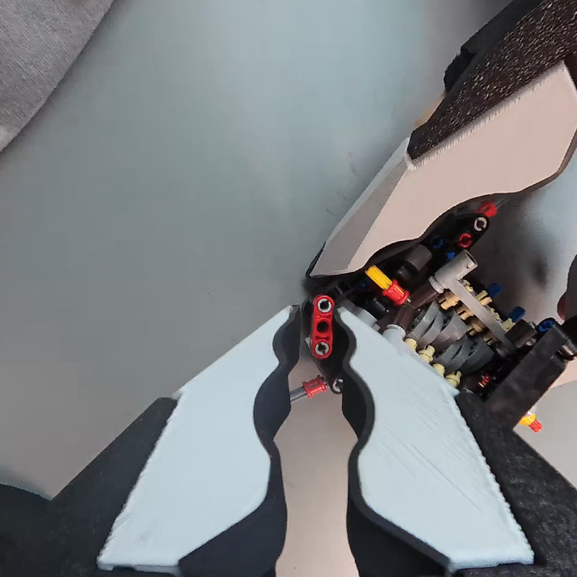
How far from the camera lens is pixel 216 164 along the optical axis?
18.0cm

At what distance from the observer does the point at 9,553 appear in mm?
151

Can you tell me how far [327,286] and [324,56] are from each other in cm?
9.0

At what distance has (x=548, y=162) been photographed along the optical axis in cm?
11.5

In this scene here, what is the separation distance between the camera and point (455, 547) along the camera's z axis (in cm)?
5.8

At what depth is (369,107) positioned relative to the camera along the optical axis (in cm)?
18.7

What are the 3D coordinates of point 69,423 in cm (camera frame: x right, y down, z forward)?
(-8.7, 5.6, 17.3)

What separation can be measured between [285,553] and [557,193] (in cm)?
20.6

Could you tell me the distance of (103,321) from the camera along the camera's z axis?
0.574ft

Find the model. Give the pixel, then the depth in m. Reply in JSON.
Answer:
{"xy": [445, 325], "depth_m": 0.153}

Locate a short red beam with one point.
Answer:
[322, 325]

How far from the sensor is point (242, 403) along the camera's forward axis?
0.09m

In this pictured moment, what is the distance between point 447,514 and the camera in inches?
2.50

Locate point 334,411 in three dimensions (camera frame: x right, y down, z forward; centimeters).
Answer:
(2.1, 5.6, 18.4)
